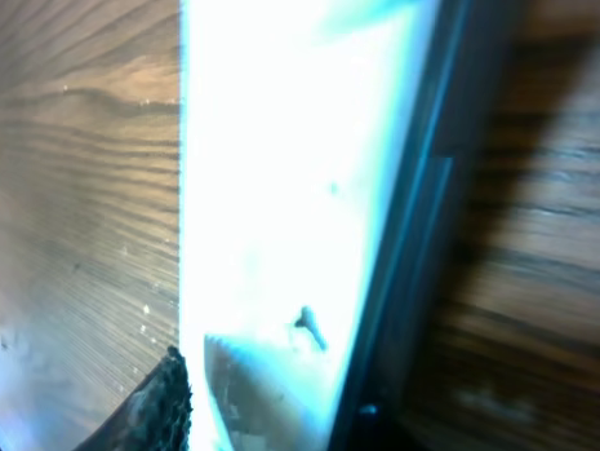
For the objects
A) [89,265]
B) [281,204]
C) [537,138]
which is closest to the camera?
[537,138]

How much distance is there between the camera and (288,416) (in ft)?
0.289

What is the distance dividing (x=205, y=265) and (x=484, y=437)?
69mm

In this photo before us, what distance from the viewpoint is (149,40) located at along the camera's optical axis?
4.38 inches

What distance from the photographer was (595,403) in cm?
6.6

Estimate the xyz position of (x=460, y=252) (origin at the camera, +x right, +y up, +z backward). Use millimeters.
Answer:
(27, -5, -73)

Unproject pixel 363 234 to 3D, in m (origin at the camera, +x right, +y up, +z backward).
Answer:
(0.011, -0.002, -0.074)

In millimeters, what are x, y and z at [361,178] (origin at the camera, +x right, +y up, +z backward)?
(10, 8, -72)

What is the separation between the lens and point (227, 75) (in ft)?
0.286

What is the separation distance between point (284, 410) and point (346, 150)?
2.17 inches

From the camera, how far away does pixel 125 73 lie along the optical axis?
12.2cm

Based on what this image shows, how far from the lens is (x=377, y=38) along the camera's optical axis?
0.215ft

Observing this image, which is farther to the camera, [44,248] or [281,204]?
[44,248]

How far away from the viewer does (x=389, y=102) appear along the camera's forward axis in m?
0.067

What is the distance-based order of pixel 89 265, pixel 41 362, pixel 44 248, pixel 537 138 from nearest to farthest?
pixel 537 138
pixel 89 265
pixel 44 248
pixel 41 362

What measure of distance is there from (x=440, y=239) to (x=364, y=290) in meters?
0.016

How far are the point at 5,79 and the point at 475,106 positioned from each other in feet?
0.691

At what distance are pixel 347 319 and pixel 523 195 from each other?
36 mm

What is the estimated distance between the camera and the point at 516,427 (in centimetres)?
7.5

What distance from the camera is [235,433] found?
9.8 cm

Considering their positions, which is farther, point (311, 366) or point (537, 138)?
point (311, 366)

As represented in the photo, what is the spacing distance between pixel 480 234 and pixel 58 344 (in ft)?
0.806

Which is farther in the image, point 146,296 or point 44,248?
point 44,248
